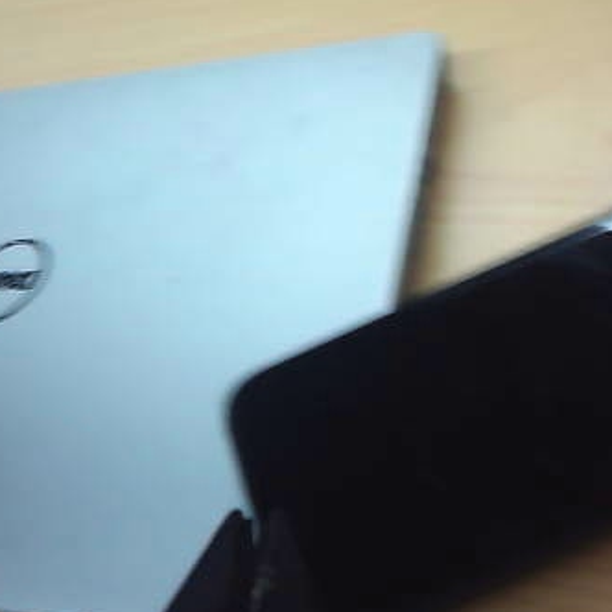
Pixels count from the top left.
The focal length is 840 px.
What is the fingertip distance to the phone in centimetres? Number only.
14.0

